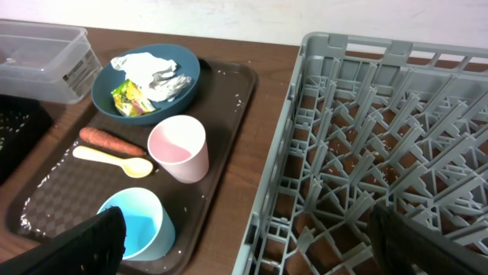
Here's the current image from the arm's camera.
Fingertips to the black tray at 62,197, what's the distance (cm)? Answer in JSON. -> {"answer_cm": 40.4}
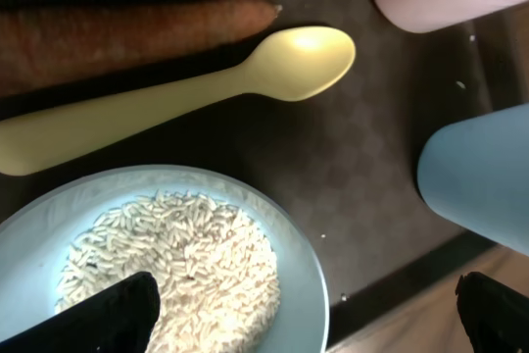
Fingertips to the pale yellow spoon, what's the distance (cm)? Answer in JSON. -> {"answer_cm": 10.5}
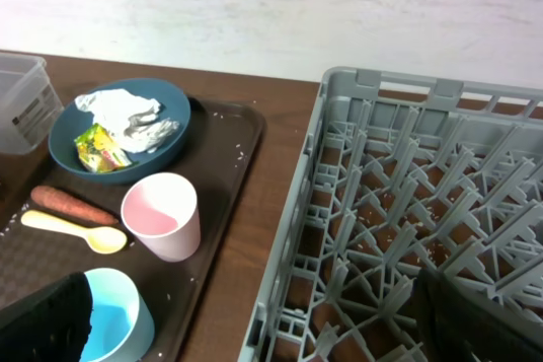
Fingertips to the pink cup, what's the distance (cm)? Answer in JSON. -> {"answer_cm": 28.7}
